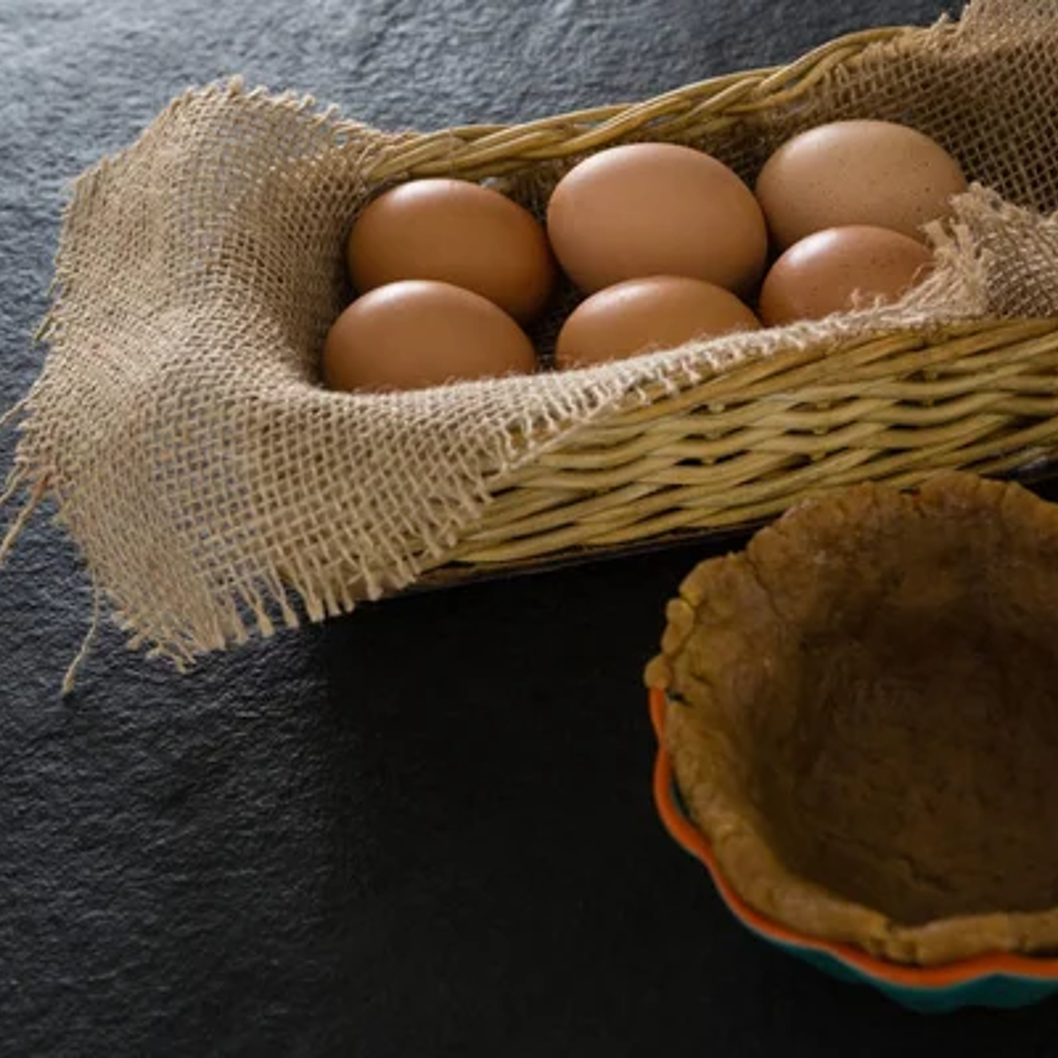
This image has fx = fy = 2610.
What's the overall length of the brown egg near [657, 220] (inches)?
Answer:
2.3
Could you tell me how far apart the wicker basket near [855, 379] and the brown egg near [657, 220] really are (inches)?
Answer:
3.9
